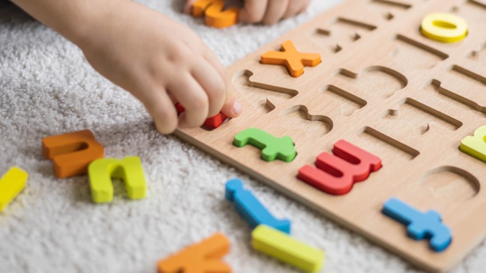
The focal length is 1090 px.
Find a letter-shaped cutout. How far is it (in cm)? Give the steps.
Position in the image: (339, 169)
Edges: (300, 179), (379, 158)
Size in the image = sqrt((379 - 300)**2 + (179 - 158)**2) = 82 px
Actual size ~ 4.6 cm
Depth = focal length * actual size / size in the image = 1090 * 4.6 / 82 = 61.1 cm
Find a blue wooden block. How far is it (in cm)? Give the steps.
Position in the image: (420, 223)
Edges: (385, 202), (451, 242)
Size in the image = sqrt((451 - 385)**2 + (242 - 202)**2) = 77 px
Actual size ~ 4.1 cm
Depth = focal length * actual size / size in the image = 1090 * 4.1 / 77 = 58.0 cm
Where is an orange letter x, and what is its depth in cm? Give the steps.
Position in the image: (291, 59)
Edges: (260, 56), (320, 61)
Size in the image = sqrt((320 - 260)**2 + (61 - 56)**2) = 60 px
Actual size ~ 3.9 cm
Depth = focal length * actual size / size in the image = 1090 * 3.9 / 60 = 70.8 cm
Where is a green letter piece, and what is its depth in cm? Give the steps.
Position in the image: (267, 144)
Edges: (235, 135), (296, 154)
Size in the image = sqrt((296 - 235)**2 + (154 - 135)**2) = 64 px
Actual size ~ 3.7 cm
Depth = focal length * actual size / size in the image = 1090 * 3.7 / 64 = 63.0 cm
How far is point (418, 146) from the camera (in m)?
0.636
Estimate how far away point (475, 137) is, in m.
0.637
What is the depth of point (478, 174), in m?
0.615
